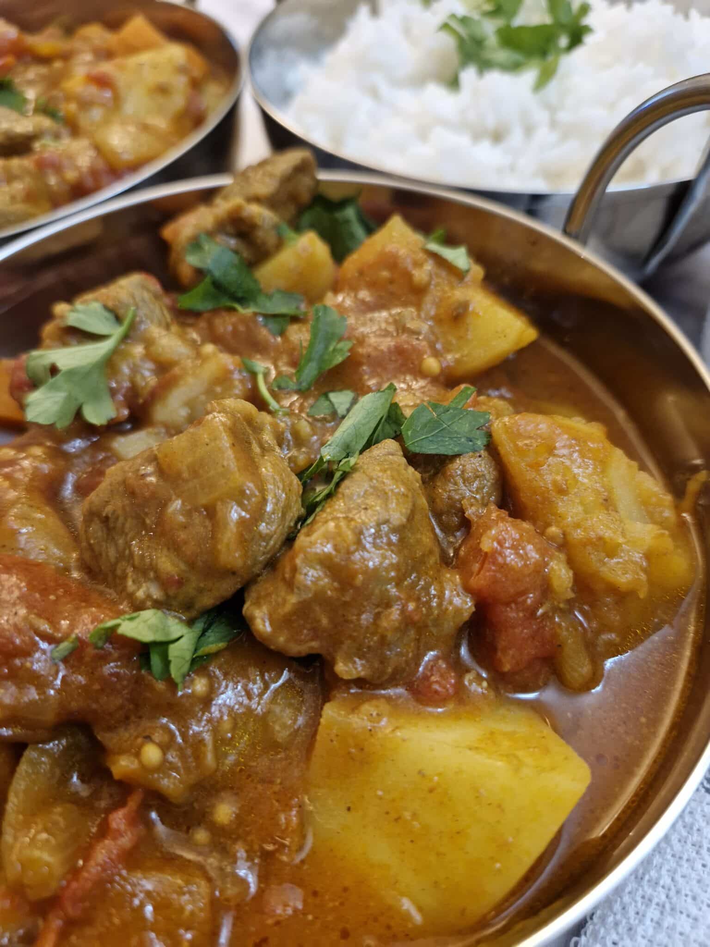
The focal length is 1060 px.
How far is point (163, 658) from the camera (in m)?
0.15
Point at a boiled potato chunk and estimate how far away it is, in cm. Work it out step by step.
Location: (438, 803)
Opposite edges: (309, 803), (578, 797)
Span in pixels = √((578 − 309)² + (803 − 797)²) = 269 px
Physical span ≈ 3.7 cm
Distance = focal length × physical span ÷ span in pixels = 1060 × 3.7 ÷ 269 = 14.6 cm
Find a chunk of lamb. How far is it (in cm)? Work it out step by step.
Location: (364, 579)
Opposite edges: (324, 654), (415, 470)
Span in pixels = √((415 − 324)² + (654 − 470)²) = 205 px
Physical span ≈ 2.9 cm
Distance = focal length × physical span ÷ span in pixels = 1060 × 2.9 ÷ 205 = 15.0 cm
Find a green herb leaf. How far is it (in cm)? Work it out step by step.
Location: (165, 639)
Opposite edges: (53, 648), (242, 634)
Span in pixels = √((242 − 53)² + (648 − 634)²) = 190 px
Physical span ≈ 2.7 cm
Distance = focal length × physical span ÷ span in pixels = 1060 × 2.7 ÷ 190 = 15.1 cm
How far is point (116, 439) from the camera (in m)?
0.19
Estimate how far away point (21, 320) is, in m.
0.22
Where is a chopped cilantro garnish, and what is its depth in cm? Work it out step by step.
Location: (235, 286)
Opposite edges: (185, 258), (302, 316)
Span in pixels = √((302 − 185)² + (316 − 258)²) = 131 px
Physical span ≈ 2.6 cm
Distance = focal length × physical span ÷ span in pixels = 1060 × 2.6 ÷ 131 = 21.0 cm
